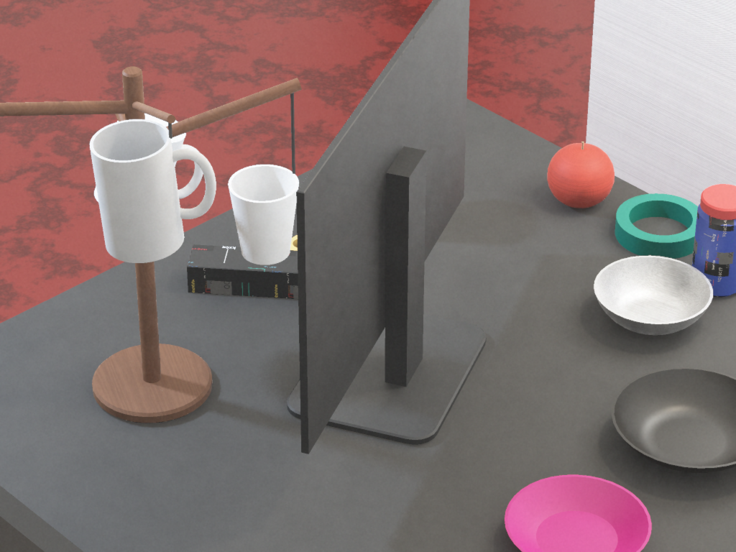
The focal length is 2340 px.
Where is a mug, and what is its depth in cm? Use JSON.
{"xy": [143, 190], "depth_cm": 216.5}
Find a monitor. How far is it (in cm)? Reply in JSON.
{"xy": [385, 247], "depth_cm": 245.0}
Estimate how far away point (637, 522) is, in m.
2.344
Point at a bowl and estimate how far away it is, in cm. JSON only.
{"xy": [652, 294], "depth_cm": 269.0}
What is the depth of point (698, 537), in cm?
235.3
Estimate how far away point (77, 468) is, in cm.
244.0
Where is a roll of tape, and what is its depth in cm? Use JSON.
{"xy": [656, 209], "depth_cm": 282.7}
